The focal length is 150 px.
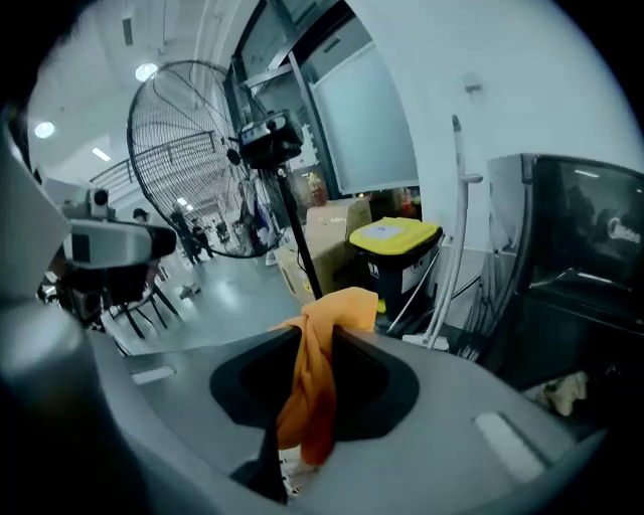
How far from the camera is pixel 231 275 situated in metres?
2.249

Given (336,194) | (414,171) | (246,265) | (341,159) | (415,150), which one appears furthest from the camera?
(246,265)

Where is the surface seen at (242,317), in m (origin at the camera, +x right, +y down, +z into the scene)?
(-0.743, 0.609, 1.314)

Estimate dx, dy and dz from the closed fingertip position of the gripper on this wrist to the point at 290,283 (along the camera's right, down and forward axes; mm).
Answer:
(-233, 187, 1133)

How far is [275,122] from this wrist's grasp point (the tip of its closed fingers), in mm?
505

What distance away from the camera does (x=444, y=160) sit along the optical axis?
0.533m

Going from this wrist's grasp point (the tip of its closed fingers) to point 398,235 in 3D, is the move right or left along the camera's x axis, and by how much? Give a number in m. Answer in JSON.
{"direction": "right", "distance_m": 0.379}

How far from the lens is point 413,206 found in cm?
136.7

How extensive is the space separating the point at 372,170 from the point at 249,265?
2284 mm

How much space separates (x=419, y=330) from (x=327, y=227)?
2.881ft

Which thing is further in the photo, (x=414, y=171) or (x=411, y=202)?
(x=411, y=202)

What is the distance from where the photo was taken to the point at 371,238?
725 millimetres

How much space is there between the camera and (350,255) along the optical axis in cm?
105.0

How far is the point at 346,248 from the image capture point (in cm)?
100.9

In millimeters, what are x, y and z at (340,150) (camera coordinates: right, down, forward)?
(207, -1006, 1297)

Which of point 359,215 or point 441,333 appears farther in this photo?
point 359,215

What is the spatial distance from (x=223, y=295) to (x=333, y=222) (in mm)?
1687

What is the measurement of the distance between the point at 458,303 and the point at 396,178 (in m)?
0.975

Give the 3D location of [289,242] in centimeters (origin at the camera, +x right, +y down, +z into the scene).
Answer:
(-25.1, -9.6, 125.7)

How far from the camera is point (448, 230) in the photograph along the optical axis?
0.659m

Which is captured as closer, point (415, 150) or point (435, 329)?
point (435, 329)

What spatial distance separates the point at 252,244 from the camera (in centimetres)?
283.1

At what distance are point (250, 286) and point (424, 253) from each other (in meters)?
1.846

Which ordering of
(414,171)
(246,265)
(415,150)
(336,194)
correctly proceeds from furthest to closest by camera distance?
(246,265) > (336,194) > (414,171) > (415,150)

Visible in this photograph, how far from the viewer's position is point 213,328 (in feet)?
4.074

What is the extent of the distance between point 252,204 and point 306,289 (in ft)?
7.568

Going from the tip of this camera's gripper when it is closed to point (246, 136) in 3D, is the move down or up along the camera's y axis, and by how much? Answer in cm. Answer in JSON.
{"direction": "up", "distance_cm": 41.9}
